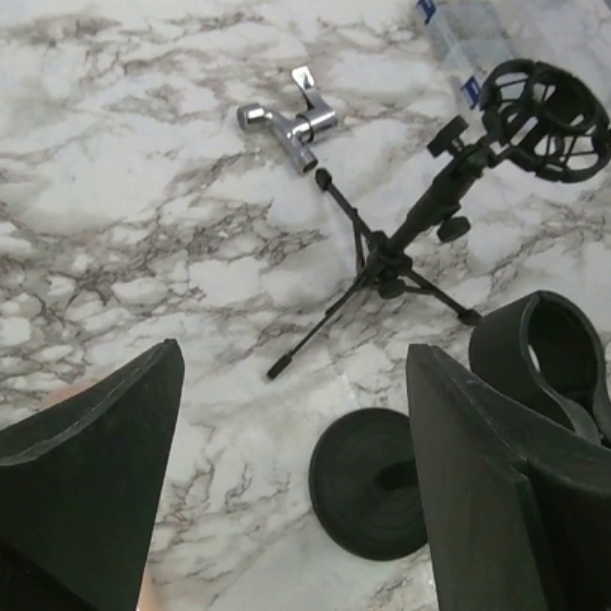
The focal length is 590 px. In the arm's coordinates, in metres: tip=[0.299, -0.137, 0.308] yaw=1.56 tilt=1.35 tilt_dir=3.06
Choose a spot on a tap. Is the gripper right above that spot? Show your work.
Tap: pixel (297, 132)
Where the gripper would land: (183, 498)
Offset right in the image ~ 0.069 m
Offset up in the image ~ 0.313 m
Image right, in the arm's axes = (cos(yaw), sin(yaw)) = (cos(1.56), sin(1.56)) = (0.011, 1.000)
Image up, in the arm's axes = (-sin(yaw), cos(yaw)) = (-1.000, 0.011)
Move = offset right * image right + offset up * image up = 0.069 * (0.011, 1.000) + 0.313 * (-1.000, 0.011) = (-0.312, 0.072) m
Target = tip + move = (0.299, -0.137) + (-0.312, 0.072) = (-0.013, -0.065) m
Distance to move = sqrt((-0.312)**2 + 0.072**2) = 0.320 m
Lined up (within 0.02 m)? 0.320 >= 0.02, so no
